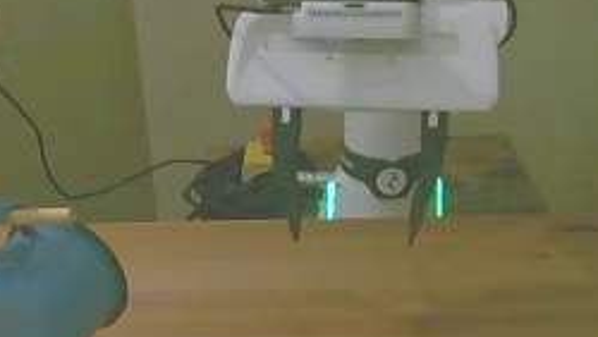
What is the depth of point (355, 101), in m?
0.68
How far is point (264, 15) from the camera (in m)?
0.69
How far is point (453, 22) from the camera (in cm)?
66.3
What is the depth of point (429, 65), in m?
0.67
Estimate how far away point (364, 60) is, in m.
0.68
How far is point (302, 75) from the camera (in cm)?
68.9
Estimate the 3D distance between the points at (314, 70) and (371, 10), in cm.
5.9
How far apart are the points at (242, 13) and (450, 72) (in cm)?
15.7
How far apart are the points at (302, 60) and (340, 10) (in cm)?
4.5
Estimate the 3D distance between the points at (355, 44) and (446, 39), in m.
0.07
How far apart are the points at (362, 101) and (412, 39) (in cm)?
5.6
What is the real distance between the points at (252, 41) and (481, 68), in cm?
16.7
